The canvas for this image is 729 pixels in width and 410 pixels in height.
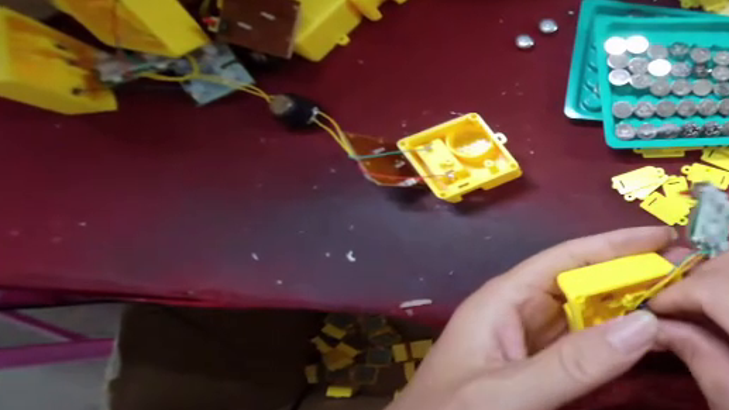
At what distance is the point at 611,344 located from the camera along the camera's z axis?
11.5 cm

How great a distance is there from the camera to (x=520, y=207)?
0.242m

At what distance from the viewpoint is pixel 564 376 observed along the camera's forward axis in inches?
4.54

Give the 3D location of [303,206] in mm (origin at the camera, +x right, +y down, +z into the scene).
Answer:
(-28, 2, 291)

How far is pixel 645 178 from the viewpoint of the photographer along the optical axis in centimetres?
21.4

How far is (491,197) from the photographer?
251mm

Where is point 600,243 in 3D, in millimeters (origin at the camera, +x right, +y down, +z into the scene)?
(80, 19, 159)

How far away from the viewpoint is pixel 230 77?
305 millimetres

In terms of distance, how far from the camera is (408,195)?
0.268 metres

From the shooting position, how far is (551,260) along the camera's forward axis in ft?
0.524

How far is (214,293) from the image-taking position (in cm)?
30.0
